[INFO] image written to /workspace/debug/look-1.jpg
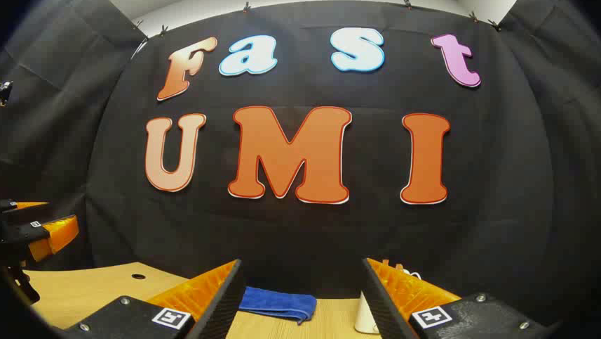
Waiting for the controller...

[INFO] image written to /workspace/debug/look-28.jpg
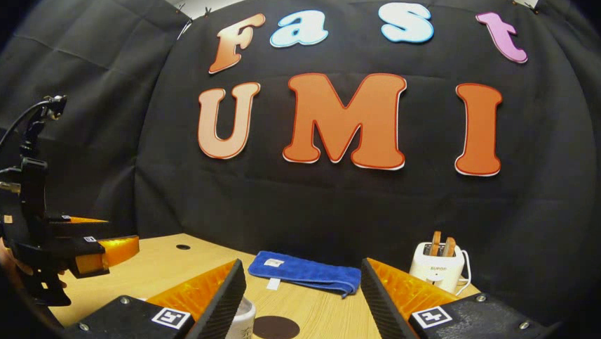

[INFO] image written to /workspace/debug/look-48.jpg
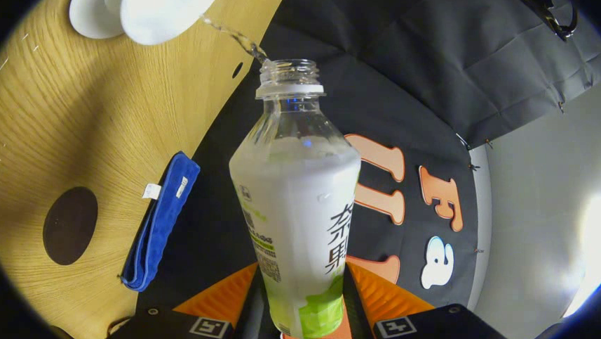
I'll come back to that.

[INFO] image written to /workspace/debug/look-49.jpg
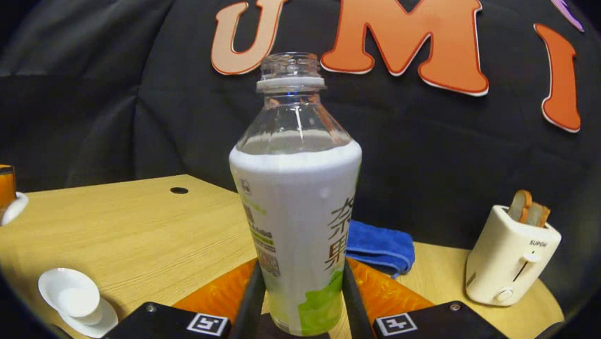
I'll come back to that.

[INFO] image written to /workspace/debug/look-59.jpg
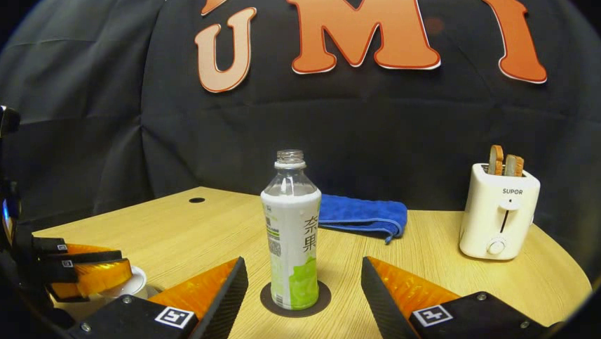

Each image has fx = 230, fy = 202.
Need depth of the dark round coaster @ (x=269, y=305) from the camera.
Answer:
~9.7 in
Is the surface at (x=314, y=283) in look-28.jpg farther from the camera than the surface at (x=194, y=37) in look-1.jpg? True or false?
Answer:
false
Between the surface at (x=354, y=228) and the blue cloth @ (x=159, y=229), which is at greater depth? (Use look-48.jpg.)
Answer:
the surface at (x=354, y=228)
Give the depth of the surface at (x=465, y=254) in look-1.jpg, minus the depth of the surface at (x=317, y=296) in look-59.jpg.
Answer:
11.0 in
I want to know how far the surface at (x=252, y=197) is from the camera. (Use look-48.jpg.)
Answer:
~3.4 in
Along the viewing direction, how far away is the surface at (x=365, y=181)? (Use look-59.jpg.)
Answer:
~21.6 in
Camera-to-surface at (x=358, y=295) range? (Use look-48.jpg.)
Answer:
~3.8 in
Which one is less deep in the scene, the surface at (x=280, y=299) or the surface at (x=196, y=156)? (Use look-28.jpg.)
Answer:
the surface at (x=280, y=299)
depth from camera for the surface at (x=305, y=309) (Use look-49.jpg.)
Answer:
~4.6 in
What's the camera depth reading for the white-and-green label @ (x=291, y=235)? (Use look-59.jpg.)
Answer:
~7.8 in
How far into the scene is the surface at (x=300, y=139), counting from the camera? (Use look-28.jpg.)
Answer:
~26.8 in
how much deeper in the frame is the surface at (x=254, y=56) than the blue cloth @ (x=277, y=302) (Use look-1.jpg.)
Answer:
~8.9 in
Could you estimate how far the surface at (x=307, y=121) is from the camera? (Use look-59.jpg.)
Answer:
~22.2 in
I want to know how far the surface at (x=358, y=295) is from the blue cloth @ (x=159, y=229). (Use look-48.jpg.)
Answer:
~16.6 in
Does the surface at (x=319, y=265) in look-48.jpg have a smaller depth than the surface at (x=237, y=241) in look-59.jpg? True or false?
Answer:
true
